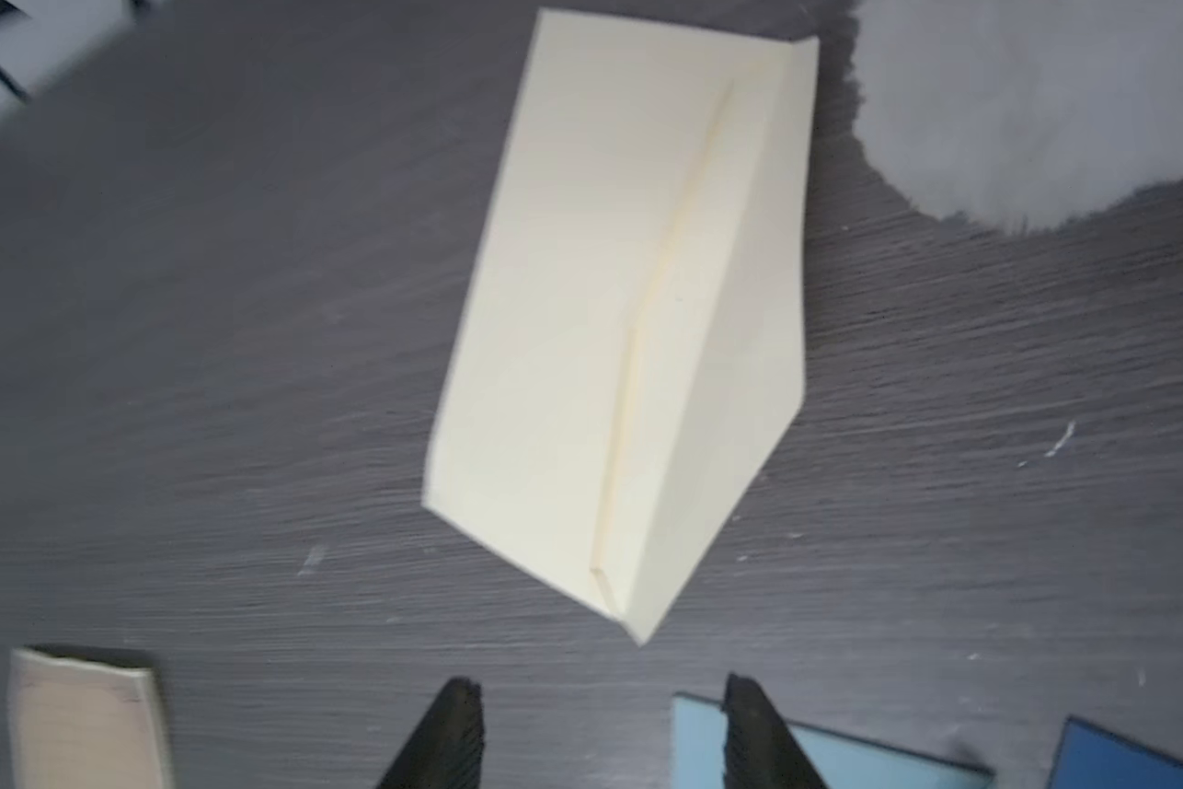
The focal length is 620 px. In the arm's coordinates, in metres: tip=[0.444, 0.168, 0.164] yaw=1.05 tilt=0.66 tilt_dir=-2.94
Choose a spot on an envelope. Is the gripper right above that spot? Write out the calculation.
Envelope: at (602, 332)
Where the gripper would land: (802, 510)
Error right in the image ~ -0.083 m
Error up in the image ~ 0.062 m
Image right, in the arm's axes = (cos(yaw), sin(yaw)) = (cos(1.05), sin(1.05)) = (0.498, 0.867)
Image up, in the arm's axes = (-sin(yaw), cos(yaw)) = (-0.867, 0.498)
Move = error right * image right + error up * image up = -0.083 * (0.498, 0.867) + 0.062 * (-0.867, 0.498) = (-0.095, -0.041) m
Target = tip + move = (0.444, 0.168) + (-0.095, -0.041) = (0.349, 0.127) m
Distance to move = sqrt((-0.095)**2 + (-0.041)**2) = 0.103 m
Lined up (within 0.02 m)? 0.103 >= 0.02, so no
